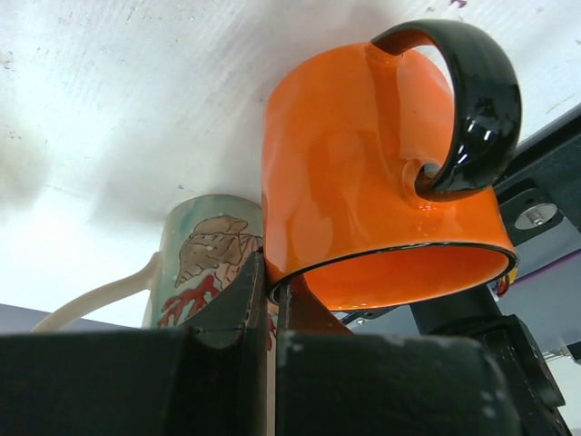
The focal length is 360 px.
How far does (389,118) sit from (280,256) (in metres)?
0.052

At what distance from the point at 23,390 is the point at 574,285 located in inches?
19.94

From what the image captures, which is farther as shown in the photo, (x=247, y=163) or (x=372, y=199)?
(x=247, y=163)

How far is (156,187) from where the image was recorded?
0.211 metres

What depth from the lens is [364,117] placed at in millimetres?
106

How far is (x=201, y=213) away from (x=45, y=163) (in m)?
0.086

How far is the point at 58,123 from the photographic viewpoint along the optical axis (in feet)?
0.560

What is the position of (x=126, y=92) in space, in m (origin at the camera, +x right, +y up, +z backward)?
(-0.075, 0.060, -0.163)

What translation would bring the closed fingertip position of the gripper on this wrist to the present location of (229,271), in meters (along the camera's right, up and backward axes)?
(-0.026, -0.008, -0.036)

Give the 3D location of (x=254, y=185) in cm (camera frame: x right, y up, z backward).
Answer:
(-2.1, 2.2, -22.0)

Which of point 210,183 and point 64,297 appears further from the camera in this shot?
point 64,297

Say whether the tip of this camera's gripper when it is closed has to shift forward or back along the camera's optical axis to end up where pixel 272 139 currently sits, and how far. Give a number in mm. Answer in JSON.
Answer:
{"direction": "back", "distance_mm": 21}

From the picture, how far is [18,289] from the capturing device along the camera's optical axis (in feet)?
0.908

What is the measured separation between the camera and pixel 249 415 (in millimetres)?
69

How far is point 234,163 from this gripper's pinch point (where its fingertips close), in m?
0.079

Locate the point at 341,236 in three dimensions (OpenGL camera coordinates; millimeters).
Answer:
(14, -4, -97)

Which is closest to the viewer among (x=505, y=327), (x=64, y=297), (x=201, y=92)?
(x=201, y=92)

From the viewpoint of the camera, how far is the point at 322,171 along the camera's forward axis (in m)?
0.106

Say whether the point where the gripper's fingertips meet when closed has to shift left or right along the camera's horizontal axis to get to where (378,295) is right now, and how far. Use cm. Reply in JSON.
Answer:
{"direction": "right", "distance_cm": 4.6}

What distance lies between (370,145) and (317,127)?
0.064ft

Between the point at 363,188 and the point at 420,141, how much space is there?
2.1 cm

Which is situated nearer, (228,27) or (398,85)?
(398,85)

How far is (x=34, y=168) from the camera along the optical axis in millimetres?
189

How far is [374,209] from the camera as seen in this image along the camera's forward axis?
0.095 m

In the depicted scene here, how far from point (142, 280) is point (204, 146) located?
81mm

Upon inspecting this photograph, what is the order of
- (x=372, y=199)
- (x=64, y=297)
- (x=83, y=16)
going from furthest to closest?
(x=64, y=297), (x=83, y=16), (x=372, y=199)

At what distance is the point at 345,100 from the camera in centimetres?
11.1
